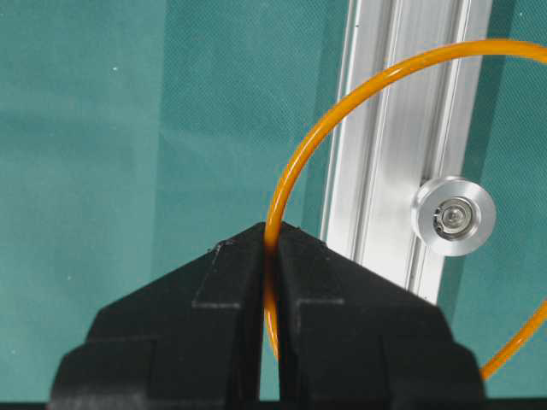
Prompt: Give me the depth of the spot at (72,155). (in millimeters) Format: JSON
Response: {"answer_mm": 286}

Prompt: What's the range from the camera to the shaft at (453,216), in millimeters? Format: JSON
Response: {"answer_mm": 232}

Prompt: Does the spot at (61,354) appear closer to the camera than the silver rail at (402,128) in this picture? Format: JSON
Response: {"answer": false}

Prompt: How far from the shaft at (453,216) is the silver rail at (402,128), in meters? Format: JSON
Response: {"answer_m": 0.048}

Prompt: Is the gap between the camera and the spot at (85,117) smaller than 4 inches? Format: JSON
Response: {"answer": false}

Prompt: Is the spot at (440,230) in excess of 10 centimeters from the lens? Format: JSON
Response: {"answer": true}

